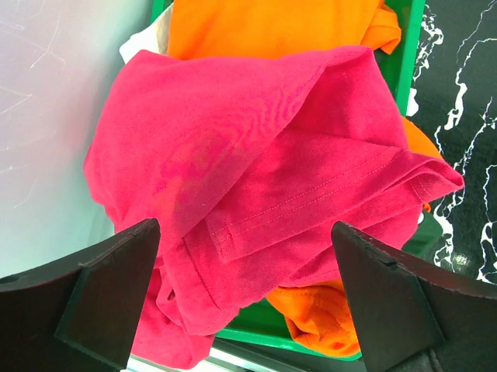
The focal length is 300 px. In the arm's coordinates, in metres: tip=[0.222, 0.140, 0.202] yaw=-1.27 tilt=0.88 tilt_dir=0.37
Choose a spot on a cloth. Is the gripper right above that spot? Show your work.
Cloth: at (247, 154)
Where the gripper would land: (251, 220)
Gap right in the image ≈ -0.001 m
Gap up in the image ≈ 0.039 m
Image right, in the arm's axes = (cos(yaw), sin(yaw)) = (cos(-1.27), sin(-1.27)) = (0.296, -0.955)
Image up, in the arm's axes = (-sin(yaw), cos(yaw)) = (0.955, 0.296)
Move = gap right · image right + gap up · image up = -0.001 · (0.296, -0.955) + 0.039 · (0.955, 0.296) = (0.037, 0.012) m
New position = tip + move = (0.222, 0.140) + (0.037, 0.012) = (0.259, 0.152) m
Distance to move = √(0.037² + 0.012²) = 0.039 m
Lined up (within 0.02 m)? 0.039 ≥ 0.02, so no
